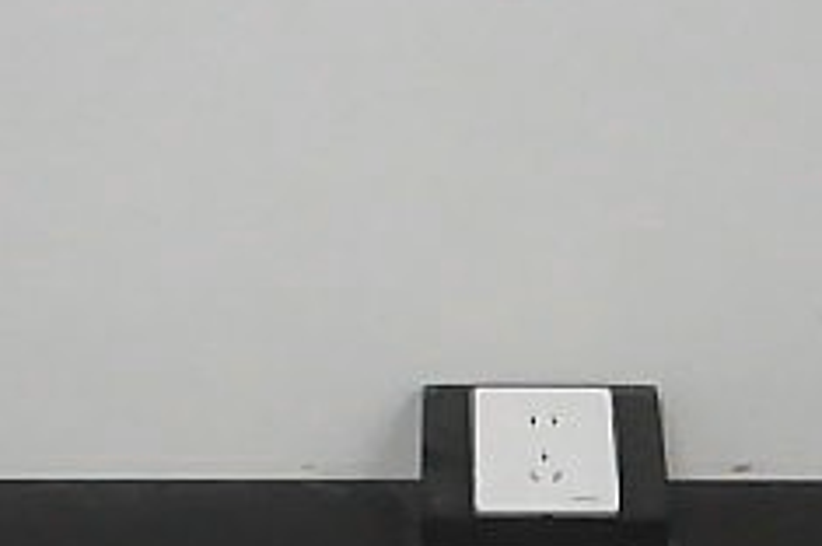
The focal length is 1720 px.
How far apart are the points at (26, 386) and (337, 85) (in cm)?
27.5
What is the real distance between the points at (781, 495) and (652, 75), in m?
0.282
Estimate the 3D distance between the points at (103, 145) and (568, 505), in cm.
34.3
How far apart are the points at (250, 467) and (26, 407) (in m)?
0.144
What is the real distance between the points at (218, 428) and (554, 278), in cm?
23.2
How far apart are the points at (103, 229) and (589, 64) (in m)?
0.302
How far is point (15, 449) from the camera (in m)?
1.088
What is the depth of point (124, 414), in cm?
107.6
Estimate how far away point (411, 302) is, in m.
1.052
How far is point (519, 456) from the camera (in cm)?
102.1
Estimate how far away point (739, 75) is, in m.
0.988
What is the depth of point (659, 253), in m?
1.031
